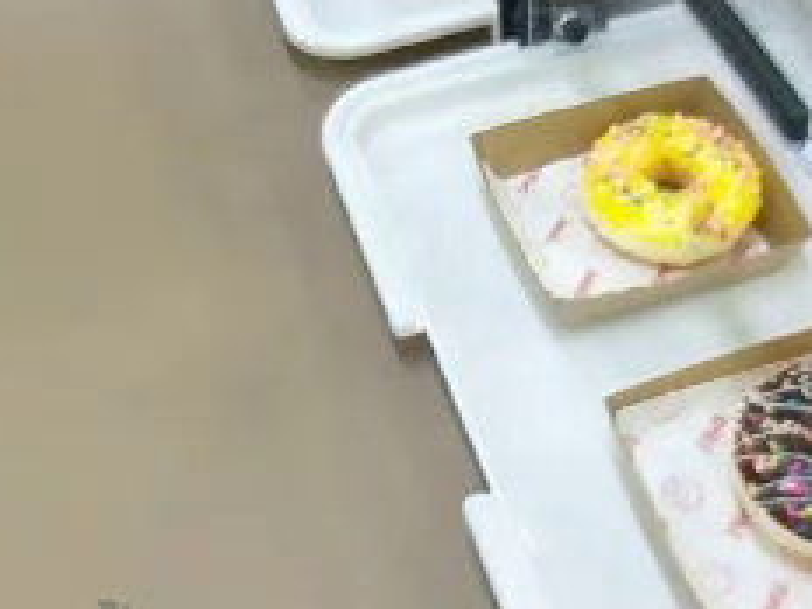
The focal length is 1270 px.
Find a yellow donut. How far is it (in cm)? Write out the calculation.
Location: (670, 187)
Opposite edges: (586, 189), (761, 189)
Apparent size = 761 - 586 = 175 px
Actual size: about 9.0 cm
Depth = focal length * actual size / apparent size = 1270 * 9.0 / 175 = 65.3 cm
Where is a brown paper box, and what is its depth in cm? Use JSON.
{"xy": [561, 134], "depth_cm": 68.6}
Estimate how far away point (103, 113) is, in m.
0.761
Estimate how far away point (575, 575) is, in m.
0.537
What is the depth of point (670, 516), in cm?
54.9
